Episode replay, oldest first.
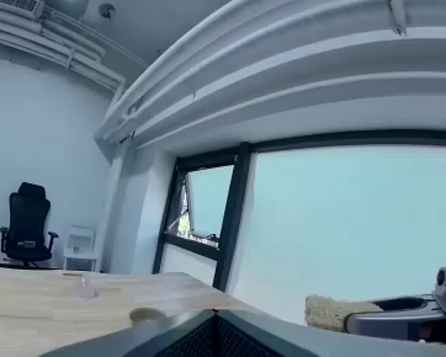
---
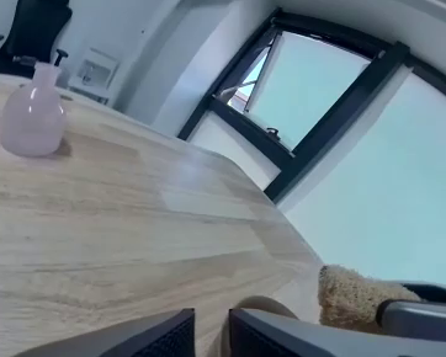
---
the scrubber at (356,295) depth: 11 centimeters
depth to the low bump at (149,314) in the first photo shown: 41 centimeters
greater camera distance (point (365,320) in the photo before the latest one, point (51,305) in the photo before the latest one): Point (51,305) in the photo before the latest one
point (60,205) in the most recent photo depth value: 14 centimeters
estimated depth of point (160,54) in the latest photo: 159 centimeters
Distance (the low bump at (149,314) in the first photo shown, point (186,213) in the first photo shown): 174 centimeters
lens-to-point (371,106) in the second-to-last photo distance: 79 centimeters
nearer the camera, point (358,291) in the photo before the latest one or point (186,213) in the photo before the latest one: Point (358,291) in the photo before the latest one
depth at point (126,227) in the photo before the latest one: 197 centimeters
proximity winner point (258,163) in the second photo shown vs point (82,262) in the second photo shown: Point (82,262) in the second photo shown
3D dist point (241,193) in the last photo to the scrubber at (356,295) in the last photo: 41 centimeters
